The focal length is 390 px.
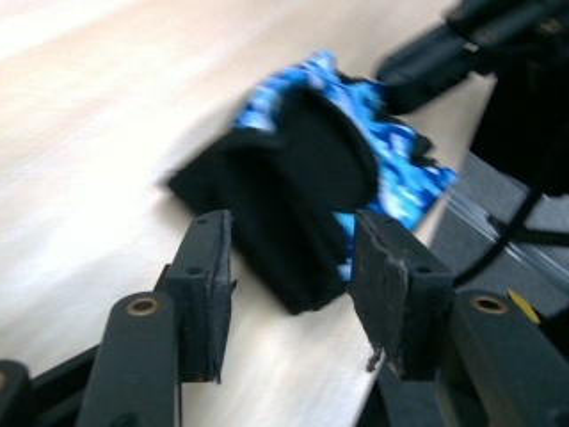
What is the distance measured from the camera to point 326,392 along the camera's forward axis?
0.439ft

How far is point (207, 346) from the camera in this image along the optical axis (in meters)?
0.07

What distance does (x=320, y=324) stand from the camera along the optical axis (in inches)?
5.74

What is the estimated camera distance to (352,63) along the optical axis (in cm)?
24.1

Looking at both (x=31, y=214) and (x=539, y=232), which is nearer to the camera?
(x=31, y=214)

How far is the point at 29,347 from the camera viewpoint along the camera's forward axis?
0.346ft

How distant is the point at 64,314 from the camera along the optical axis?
0.372 ft

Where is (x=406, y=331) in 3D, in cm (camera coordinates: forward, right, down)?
(7.5, 2.3, 2.3)

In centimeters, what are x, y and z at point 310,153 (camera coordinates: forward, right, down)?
(15.0, 1.0, -2.3)

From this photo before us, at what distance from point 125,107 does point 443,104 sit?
194mm

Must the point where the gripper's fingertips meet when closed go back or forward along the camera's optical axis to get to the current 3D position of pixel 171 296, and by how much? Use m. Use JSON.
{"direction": "back", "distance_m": 0.043}

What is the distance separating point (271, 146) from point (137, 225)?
5.5 centimetres

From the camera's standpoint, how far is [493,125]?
3.978 feet

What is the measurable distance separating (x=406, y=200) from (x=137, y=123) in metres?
0.12

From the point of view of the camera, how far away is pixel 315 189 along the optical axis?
0.466 ft

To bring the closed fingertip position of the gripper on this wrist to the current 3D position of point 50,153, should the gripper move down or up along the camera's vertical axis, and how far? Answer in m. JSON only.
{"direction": "up", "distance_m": 0.029}

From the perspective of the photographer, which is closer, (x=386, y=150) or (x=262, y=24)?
(x=386, y=150)

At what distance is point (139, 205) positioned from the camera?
0.14 metres

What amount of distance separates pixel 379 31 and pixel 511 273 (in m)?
1.17

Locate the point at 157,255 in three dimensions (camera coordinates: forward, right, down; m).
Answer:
(0.134, -0.045, 0.015)

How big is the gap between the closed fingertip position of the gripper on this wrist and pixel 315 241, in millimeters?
27

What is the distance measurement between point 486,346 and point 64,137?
0.15m

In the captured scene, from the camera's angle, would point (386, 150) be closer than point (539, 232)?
Yes

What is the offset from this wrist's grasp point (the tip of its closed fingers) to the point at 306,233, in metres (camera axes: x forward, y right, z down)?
(0.026, 0.005, 0.000)

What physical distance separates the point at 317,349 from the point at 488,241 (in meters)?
1.27

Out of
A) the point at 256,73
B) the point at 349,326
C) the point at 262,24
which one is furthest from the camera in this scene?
the point at 262,24

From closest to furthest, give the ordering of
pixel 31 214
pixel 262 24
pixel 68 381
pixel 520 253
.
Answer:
pixel 68 381, pixel 31 214, pixel 262 24, pixel 520 253
